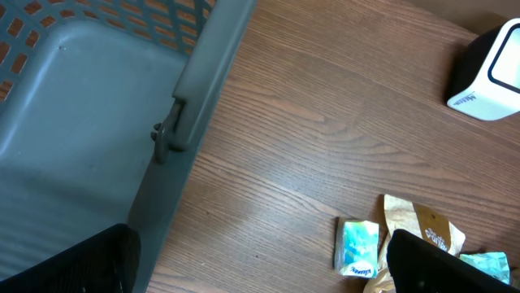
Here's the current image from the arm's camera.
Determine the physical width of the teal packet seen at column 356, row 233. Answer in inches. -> 2.1 inches.
